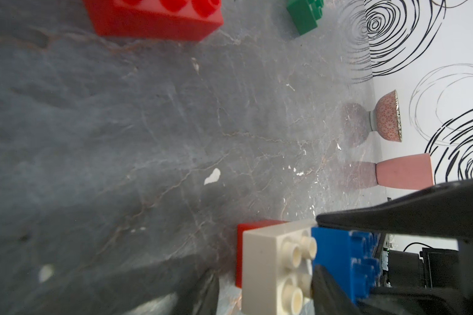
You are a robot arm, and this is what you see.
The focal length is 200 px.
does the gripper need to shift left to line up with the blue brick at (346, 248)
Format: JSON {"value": false}
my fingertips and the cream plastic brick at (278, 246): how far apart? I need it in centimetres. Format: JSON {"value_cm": 2.1}
